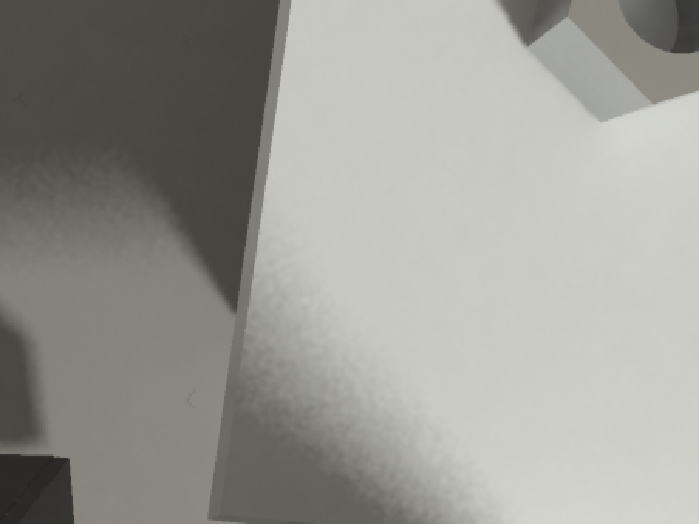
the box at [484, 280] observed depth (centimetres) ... 5
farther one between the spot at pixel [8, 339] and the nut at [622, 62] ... spot at pixel [8, 339]
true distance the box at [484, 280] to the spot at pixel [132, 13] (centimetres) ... 10
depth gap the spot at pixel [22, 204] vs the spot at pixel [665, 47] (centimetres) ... 7
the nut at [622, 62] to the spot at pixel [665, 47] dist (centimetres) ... 1
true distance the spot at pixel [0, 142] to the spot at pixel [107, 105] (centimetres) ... 2
